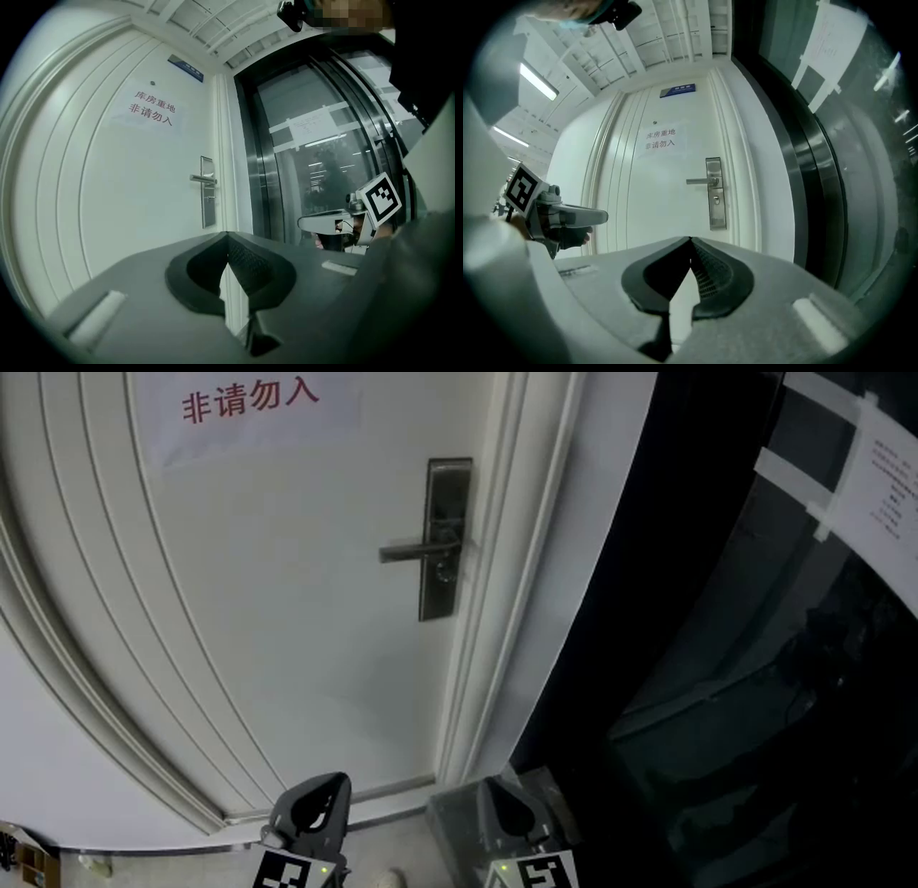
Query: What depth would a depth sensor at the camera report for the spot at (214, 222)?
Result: 0.486 m.
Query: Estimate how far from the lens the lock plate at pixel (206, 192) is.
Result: 0.483 m.
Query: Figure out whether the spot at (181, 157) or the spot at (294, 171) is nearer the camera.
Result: The spot at (181, 157).
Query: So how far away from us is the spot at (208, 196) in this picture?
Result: 0.484 m.
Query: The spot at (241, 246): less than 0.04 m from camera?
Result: No.
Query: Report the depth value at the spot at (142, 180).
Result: 0.298 m.
